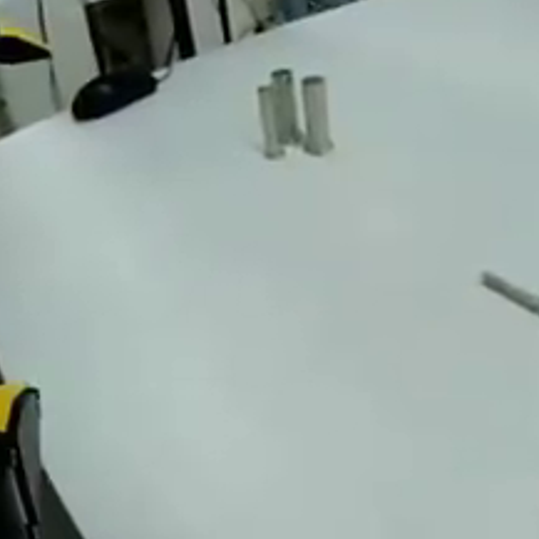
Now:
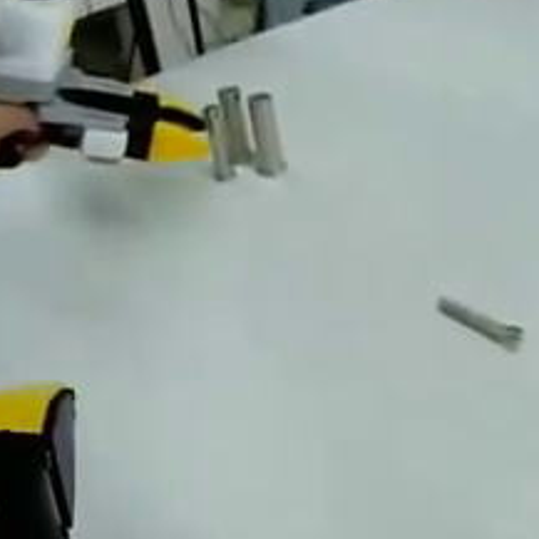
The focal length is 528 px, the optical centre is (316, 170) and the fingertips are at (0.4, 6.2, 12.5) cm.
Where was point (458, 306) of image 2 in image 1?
[499, 280]
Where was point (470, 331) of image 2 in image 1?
[510, 303]
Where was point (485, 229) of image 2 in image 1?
[521, 213]
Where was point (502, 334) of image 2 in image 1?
out of view
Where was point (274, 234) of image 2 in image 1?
[319, 208]
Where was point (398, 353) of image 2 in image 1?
[444, 321]
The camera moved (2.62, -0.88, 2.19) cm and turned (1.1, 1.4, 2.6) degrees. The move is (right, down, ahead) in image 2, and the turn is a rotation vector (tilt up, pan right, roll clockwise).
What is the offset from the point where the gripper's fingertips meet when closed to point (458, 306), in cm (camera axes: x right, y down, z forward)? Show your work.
Same point in image 1: (499, 280)
Lens distortion: too large to triangulate
Depth by eye ≈ 27.6 cm
Right of the camera ≈ 7.8 cm
Down from the camera ≈ 7.5 cm
Offset = (right, down, depth) - fingertips = (7.8, 7.5, 27.6) - (0.4, 6.2, 12.5) = (7.4, 1.3, 15.1) cm
Between the fingers? no
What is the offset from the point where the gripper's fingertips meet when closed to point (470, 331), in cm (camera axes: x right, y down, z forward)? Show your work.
Same point in image 1: (510, 303)
Lens distortion: too large to triangulate
Depth by eye ≈ 26.3 cm
Right of the camera ≈ 8.2 cm
Down from the camera ≈ 8.6 cm
Offset = (right, down, depth) - fingertips = (8.2, 8.6, 26.3) - (0.4, 6.2, 12.5) = (7.8, 2.4, 13.8) cm
Between the fingers? no
